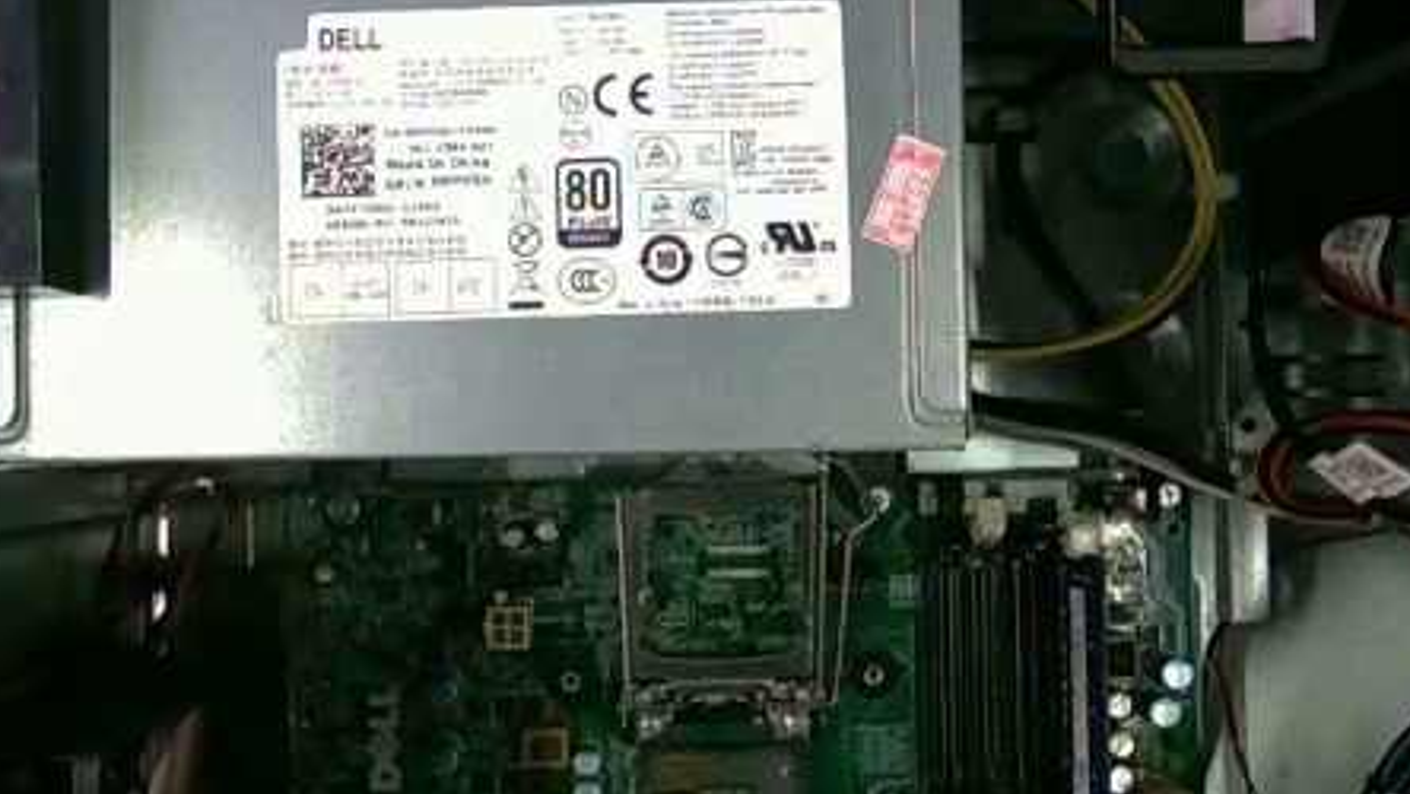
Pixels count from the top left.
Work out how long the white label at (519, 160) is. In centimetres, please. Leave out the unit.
7.7
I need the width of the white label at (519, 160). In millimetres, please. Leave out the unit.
42
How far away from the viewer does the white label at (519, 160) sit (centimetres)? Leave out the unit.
17.2
